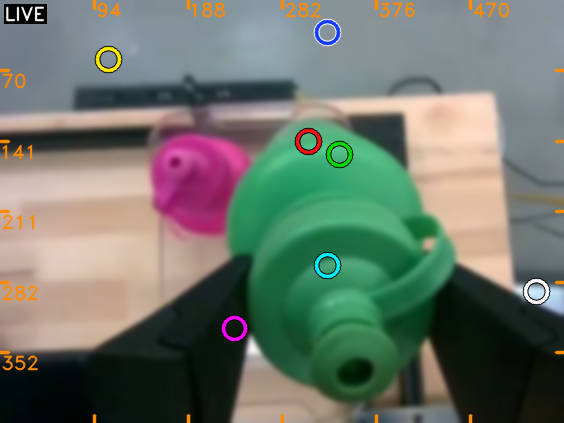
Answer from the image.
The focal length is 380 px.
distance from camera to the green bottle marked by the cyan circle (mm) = 89
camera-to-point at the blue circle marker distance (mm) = 1341
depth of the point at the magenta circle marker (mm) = 85
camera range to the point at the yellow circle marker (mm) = 1351
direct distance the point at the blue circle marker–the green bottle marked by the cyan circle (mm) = 1416
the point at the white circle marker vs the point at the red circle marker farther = point at the white circle marker
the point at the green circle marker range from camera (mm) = 119
